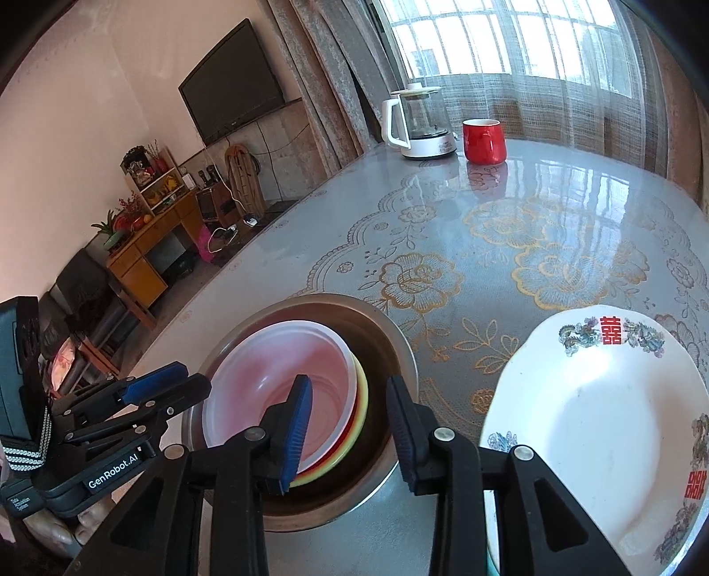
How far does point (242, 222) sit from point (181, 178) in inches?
51.48

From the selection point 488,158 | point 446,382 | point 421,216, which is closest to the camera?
point 446,382

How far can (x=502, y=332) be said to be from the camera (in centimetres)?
20.1

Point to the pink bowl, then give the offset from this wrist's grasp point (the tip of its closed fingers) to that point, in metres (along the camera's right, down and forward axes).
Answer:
(275, 380), offset (-0.062, 0.022, 0.085)

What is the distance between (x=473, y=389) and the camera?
0.585ft

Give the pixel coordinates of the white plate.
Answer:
(598, 412)

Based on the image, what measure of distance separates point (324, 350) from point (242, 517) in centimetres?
14.6

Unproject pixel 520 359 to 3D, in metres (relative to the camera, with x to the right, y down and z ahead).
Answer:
(0.096, 0.028, 0.130)

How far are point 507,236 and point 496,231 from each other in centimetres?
1.6

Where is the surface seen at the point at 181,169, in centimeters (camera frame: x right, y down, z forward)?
(-170.9, -143.5, 213.5)

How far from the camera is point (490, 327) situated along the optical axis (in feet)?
0.68

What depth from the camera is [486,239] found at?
0.940 feet

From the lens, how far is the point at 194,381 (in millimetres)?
154

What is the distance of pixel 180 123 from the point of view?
166.1 cm

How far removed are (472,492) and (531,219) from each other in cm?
35.5

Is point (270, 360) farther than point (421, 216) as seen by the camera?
No

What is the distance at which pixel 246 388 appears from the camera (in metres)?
0.20

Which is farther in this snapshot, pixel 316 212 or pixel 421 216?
pixel 316 212

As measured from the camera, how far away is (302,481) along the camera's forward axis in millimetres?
122
